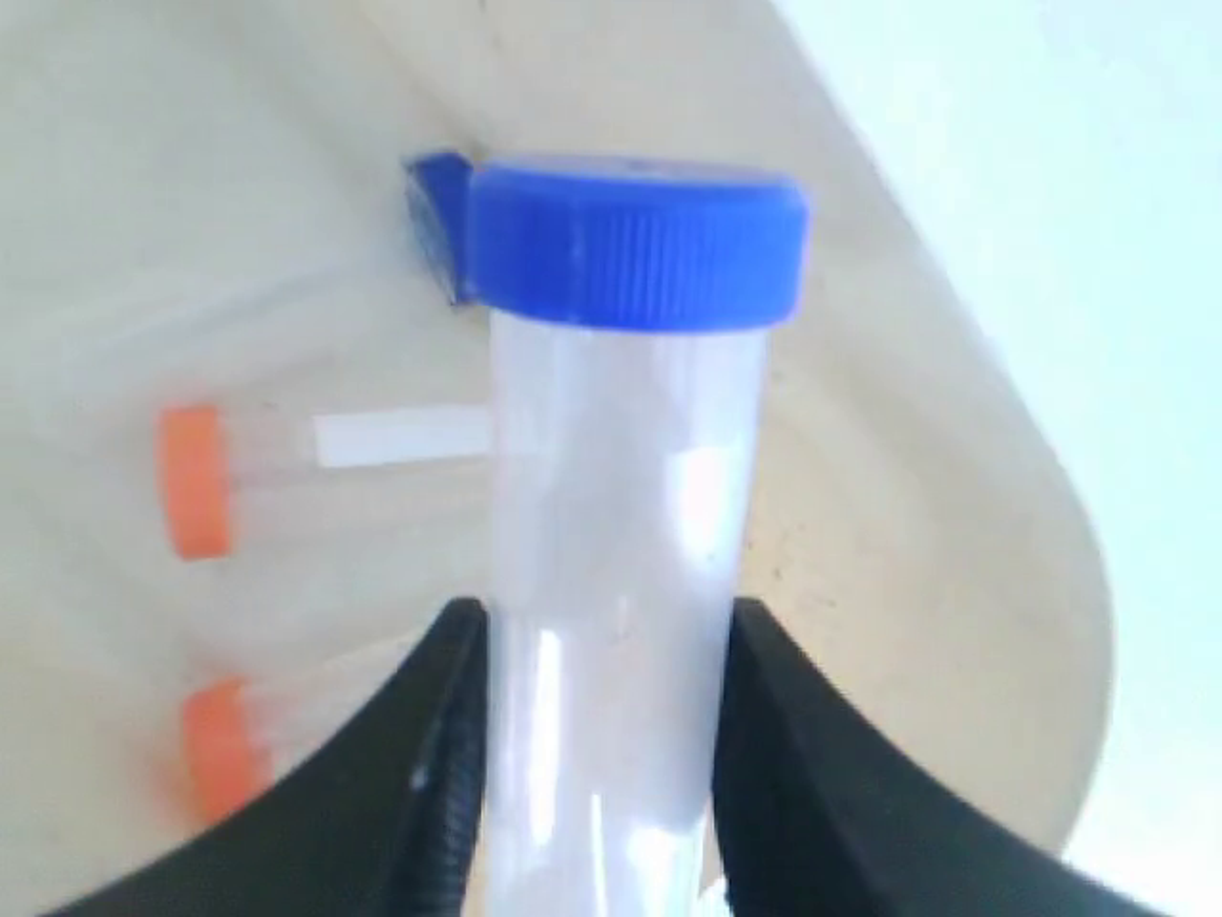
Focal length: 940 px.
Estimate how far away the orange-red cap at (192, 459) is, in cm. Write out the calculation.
True span ≈ 3.8 cm
Edges: (187, 406), (203, 556)
Span in the image = √((203 - 187)² + (556 - 406)²) = 151 px
Depth = focal length × true span / span in the image = 940 × 3.8 / 151 = 23.7 cm
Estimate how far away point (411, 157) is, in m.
0.237
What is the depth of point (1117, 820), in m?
0.332
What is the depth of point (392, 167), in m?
0.236
